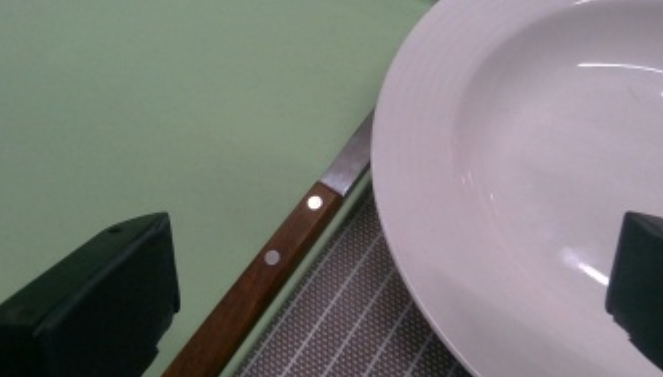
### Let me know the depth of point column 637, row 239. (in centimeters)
8.0 cm, roughly.

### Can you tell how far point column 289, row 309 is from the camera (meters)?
Point column 289, row 309 sits about 0.171 m away.

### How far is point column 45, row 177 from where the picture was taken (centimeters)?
Around 21.0 cm.

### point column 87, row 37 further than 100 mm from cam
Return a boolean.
true

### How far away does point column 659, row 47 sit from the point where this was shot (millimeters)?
That's 184 mm.

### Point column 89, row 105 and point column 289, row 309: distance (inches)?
Just about 5.9 in.

